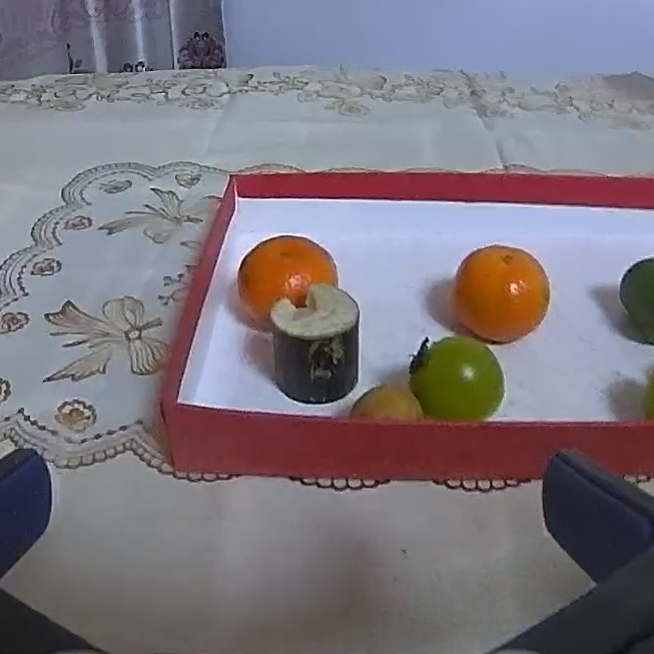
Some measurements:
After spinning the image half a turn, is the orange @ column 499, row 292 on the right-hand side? No.
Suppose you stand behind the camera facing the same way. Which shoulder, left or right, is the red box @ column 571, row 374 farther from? Left.
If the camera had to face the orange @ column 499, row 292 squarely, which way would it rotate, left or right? Right.
